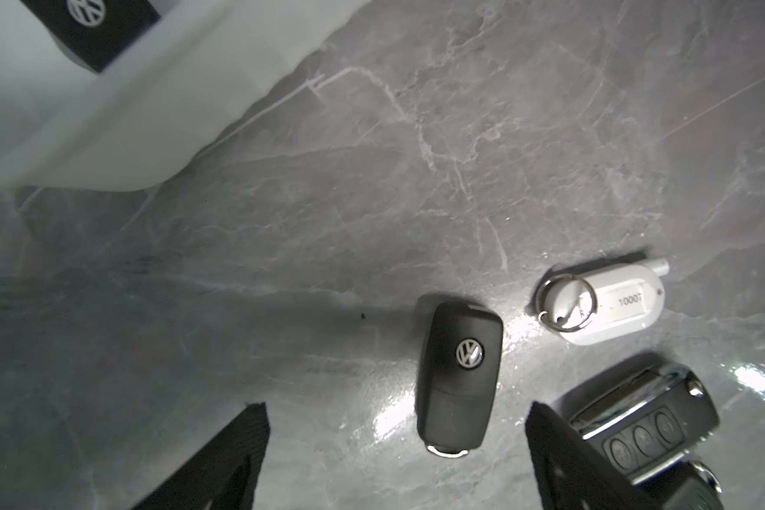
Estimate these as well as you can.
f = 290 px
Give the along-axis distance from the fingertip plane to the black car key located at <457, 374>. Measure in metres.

~0.032 meters.

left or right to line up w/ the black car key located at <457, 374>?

Right.

